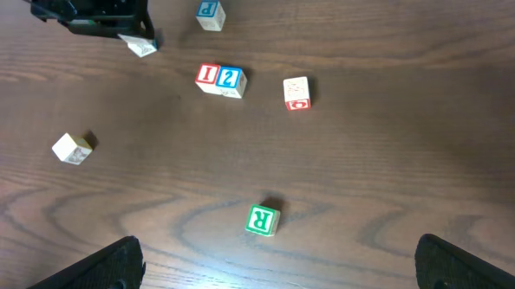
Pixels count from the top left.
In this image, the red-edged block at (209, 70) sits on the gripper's left.
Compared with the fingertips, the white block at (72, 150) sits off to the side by 11.2 inches left.
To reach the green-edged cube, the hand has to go left.
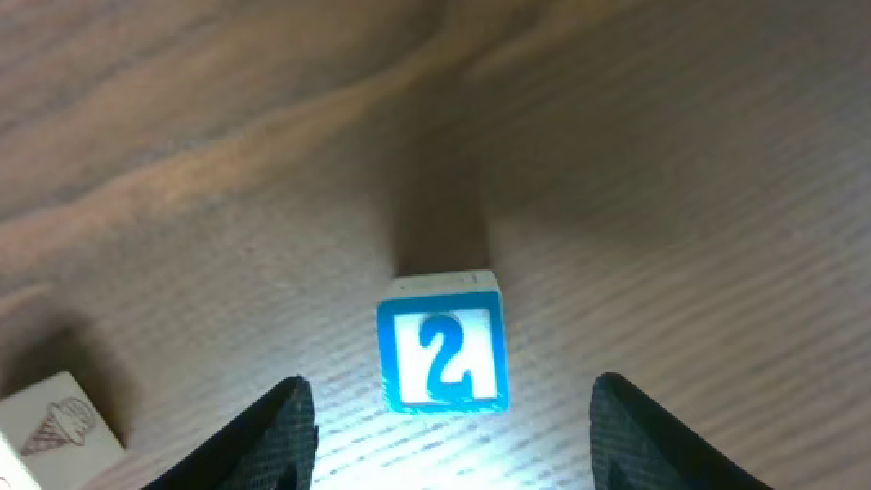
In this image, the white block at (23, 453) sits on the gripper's left.
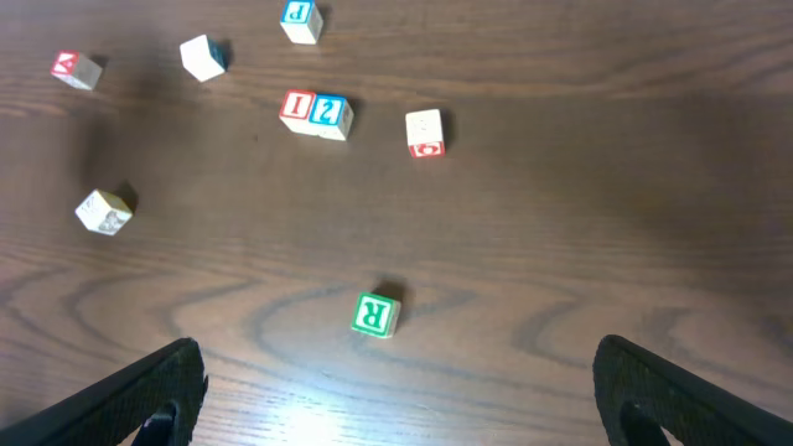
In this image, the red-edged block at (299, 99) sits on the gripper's left.
